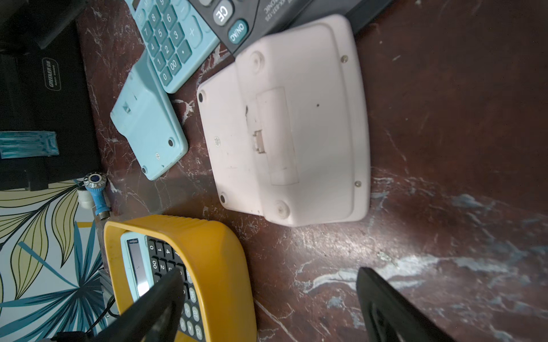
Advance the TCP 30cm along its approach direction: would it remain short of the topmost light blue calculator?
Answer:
No.
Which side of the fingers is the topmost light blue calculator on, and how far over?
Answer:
9.4cm left.
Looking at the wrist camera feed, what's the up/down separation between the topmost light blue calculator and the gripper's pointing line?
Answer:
11.0cm up.
